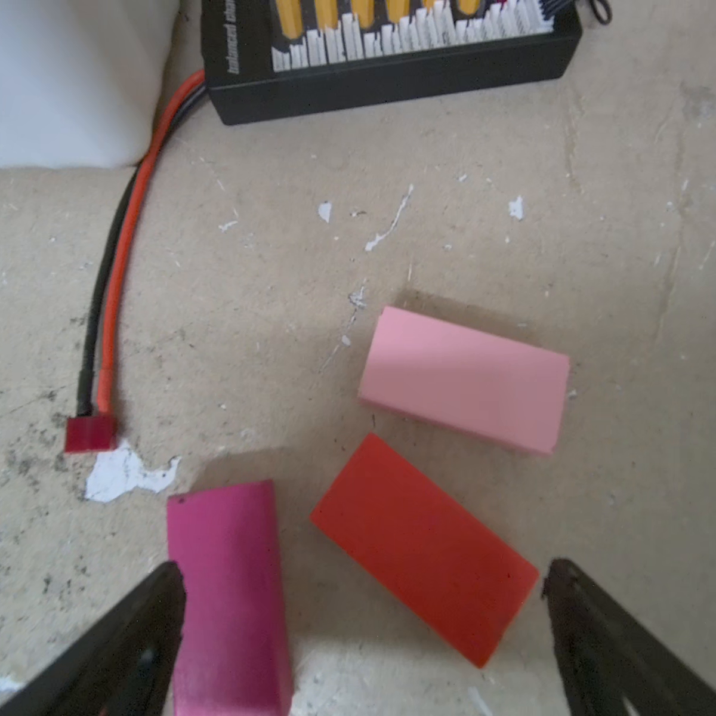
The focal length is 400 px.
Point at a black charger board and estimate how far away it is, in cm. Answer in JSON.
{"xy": [387, 93], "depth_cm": 15.9}
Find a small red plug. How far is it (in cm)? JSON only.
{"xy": [92, 434], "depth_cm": 12.9}
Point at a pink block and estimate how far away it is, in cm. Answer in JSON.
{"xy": [465, 377], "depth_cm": 12.2}
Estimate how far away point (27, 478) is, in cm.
13.5
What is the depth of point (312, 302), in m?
0.145
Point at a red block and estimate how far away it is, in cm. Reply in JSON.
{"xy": [426, 550], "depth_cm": 11.3}
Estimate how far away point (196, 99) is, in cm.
16.1
